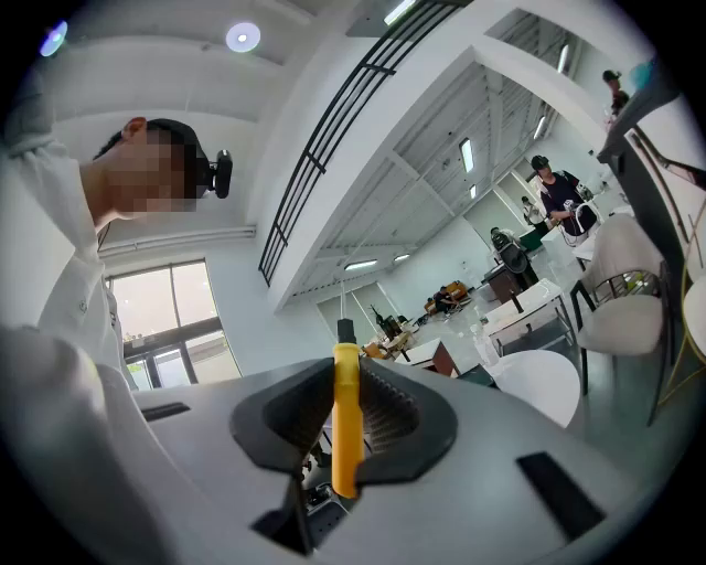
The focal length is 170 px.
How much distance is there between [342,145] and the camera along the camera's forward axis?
167.7cm

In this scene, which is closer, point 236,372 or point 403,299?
point 236,372

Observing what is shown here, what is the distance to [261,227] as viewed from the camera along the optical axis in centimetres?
395.6

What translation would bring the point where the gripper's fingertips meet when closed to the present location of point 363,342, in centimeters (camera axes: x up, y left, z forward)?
(-205.7, -48.6, 503.9)

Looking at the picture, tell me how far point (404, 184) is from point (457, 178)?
193.6 centimetres

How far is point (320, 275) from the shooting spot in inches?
163.50

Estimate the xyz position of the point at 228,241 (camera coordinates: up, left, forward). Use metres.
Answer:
(1.019, 3.374, 4.064)

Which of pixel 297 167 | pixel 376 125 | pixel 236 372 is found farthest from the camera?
pixel 236 372

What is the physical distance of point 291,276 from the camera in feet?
9.558

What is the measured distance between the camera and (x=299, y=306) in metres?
4.459

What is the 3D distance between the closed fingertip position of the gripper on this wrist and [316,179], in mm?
2671

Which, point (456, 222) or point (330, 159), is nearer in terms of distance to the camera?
point (330, 159)

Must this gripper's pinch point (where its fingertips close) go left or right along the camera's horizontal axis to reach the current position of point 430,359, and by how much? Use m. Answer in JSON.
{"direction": "right", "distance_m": 0.833}

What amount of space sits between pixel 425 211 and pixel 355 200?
2.501 metres

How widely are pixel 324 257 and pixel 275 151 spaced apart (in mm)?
2489

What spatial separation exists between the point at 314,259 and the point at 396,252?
3.300 m

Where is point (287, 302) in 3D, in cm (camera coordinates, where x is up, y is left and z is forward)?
(-68.8, 163.7, 428.0)

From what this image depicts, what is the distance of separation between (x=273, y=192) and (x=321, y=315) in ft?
11.237

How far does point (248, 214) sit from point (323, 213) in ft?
10.291

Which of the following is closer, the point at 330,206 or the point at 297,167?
the point at 330,206

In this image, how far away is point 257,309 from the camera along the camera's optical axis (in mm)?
3729

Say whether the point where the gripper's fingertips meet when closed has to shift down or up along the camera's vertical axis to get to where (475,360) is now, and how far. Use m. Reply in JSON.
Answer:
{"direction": "down", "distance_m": 1.185}

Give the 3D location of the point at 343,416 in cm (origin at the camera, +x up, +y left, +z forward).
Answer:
(-9.2, 0.3, 9.1)

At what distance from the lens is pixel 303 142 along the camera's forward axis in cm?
229.7

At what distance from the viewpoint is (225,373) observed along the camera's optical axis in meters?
2.792

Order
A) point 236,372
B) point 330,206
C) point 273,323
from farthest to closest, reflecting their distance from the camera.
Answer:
point 273,323 > point 236,372 > point 330,206

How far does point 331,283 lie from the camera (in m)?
5.175
